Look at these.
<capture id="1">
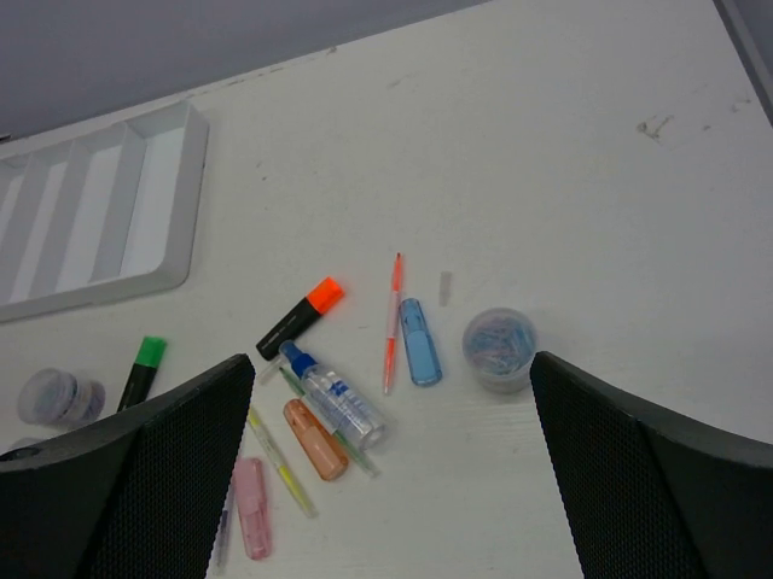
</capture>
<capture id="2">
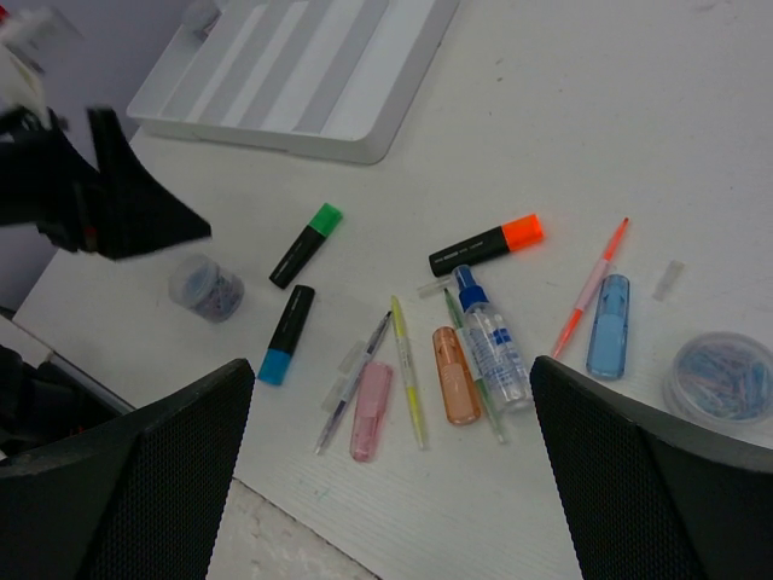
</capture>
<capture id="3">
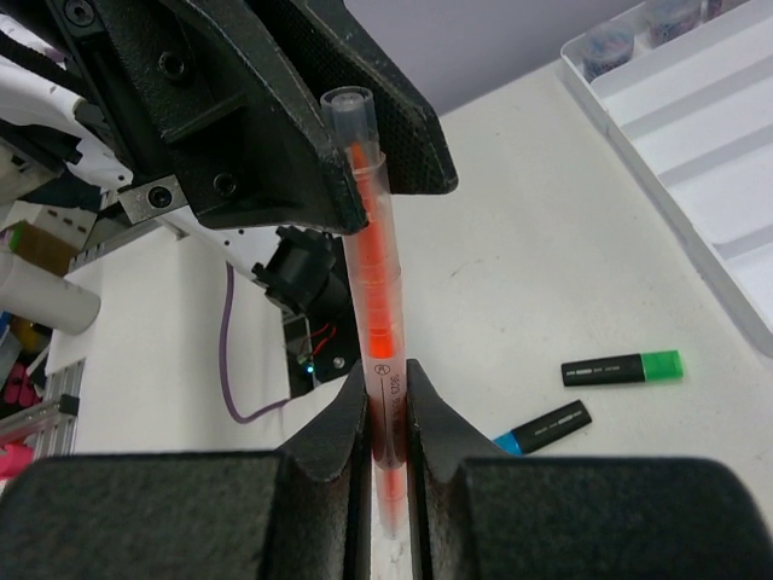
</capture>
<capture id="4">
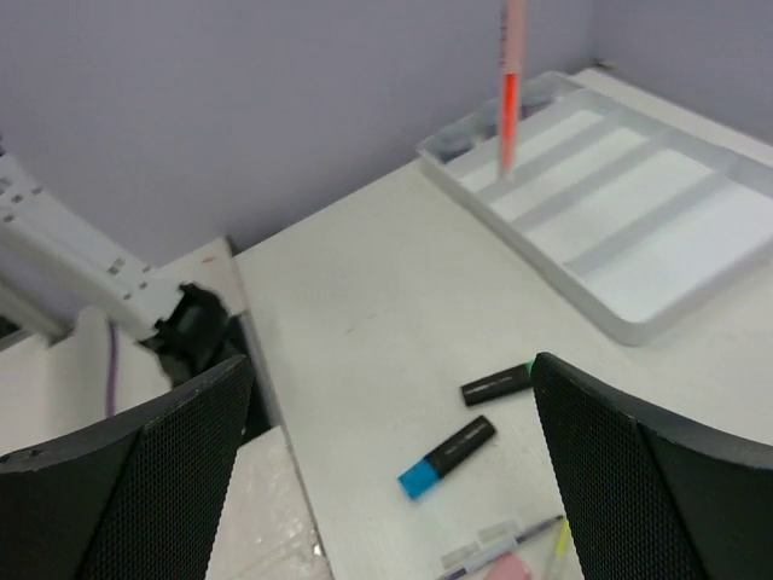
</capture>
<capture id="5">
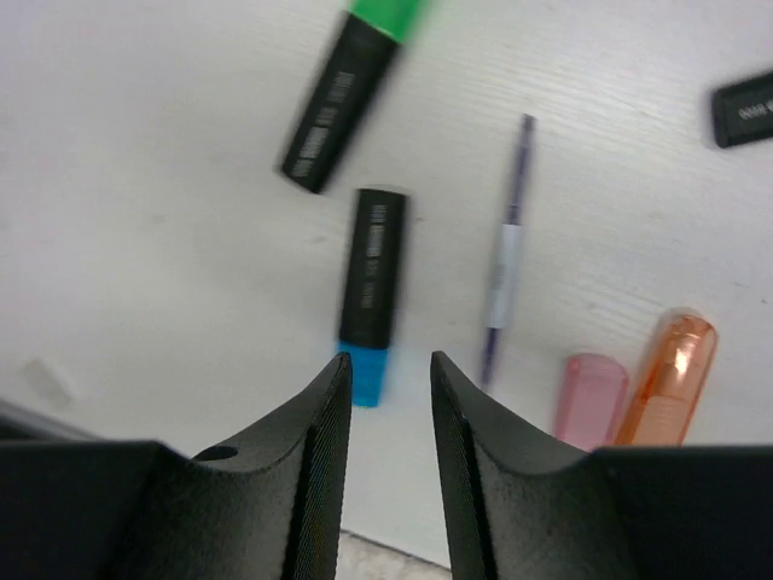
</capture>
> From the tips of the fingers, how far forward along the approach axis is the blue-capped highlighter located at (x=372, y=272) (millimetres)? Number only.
65
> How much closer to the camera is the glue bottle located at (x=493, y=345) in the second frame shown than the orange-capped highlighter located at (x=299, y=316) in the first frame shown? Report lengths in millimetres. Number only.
102
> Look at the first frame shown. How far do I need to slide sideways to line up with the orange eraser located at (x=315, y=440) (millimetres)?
left 71
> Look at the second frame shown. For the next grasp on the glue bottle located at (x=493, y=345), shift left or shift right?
right
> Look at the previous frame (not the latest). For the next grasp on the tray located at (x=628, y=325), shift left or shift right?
right
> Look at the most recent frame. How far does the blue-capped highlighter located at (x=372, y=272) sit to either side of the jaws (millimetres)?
left 9
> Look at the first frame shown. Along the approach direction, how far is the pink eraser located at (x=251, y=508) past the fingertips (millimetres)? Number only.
41
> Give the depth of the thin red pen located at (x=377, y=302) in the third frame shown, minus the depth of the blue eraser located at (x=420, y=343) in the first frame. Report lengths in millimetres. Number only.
-333
